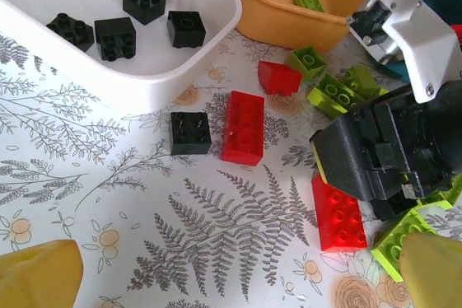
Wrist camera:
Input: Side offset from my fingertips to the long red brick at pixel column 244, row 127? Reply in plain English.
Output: 6 millimetres to the right, roughly.
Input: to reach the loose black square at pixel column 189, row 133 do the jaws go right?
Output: No.
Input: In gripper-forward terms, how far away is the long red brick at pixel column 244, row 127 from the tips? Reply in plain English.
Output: Roughly 185 millimetres.
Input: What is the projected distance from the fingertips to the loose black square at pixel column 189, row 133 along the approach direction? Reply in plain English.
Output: The loose black square at pixel column 189, row 133: 167 millimetres.
